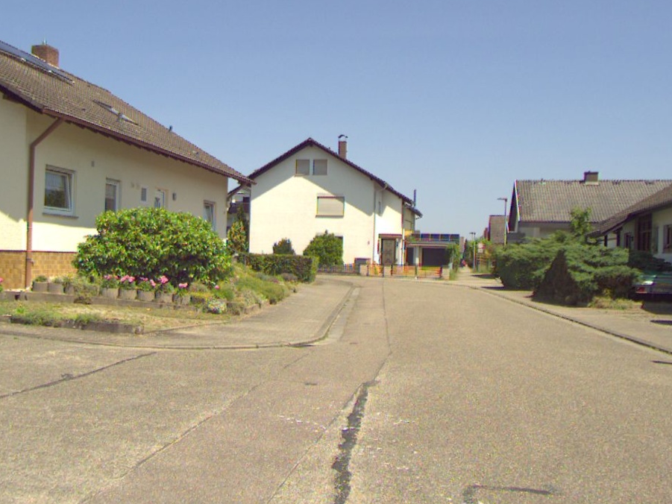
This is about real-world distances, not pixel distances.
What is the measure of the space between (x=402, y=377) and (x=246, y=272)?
13028mm

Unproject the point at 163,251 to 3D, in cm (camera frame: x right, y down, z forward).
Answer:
(-392, -1, 1632)

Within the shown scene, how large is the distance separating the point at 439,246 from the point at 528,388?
2633 inches

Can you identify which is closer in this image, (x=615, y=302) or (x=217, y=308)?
(x=217, y=308)

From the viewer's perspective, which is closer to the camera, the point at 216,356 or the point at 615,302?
the point at 216,356

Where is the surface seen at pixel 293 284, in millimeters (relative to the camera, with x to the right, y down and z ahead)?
(-1620, 1120, 26820)

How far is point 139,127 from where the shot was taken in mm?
21084

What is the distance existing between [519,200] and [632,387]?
47755 mm

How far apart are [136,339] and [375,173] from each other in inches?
1715

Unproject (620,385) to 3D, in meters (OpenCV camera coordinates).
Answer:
(3.02, 1.40, 8.68)

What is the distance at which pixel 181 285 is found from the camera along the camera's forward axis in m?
16.0

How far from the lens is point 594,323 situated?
58.2 feet

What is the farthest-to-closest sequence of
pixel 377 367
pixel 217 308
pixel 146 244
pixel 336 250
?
pixel 336 250, pixel 146 244, pixel 217 308, pixel 377 367

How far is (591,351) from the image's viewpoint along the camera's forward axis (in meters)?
11.8

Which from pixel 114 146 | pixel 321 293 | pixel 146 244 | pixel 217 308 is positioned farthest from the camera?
pixel 321 293

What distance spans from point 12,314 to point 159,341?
3581 mm

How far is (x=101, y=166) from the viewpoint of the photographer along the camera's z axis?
1937cm

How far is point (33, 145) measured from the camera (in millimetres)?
16210

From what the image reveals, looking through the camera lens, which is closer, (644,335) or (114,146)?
(644,335)

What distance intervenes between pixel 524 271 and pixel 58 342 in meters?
29.7

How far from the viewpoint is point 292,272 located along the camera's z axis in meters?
28.3

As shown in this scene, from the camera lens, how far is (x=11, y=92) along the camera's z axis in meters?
15.8

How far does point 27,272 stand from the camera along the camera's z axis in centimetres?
1584
